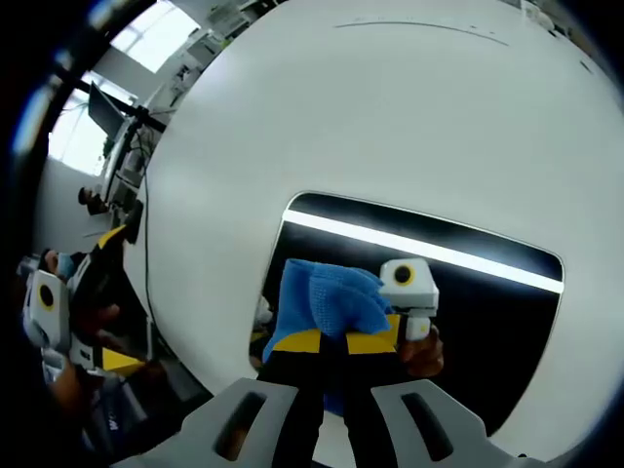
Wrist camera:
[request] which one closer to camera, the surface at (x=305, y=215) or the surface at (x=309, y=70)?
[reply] The surface at (x=305, y=215)
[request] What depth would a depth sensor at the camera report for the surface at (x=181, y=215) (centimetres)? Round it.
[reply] 24 cm
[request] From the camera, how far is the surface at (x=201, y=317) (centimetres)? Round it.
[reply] 19 cm
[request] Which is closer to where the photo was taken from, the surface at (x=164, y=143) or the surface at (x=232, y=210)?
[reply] The surface at (x=232, y=210)
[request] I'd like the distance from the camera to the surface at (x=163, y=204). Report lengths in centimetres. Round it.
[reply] 27 cm
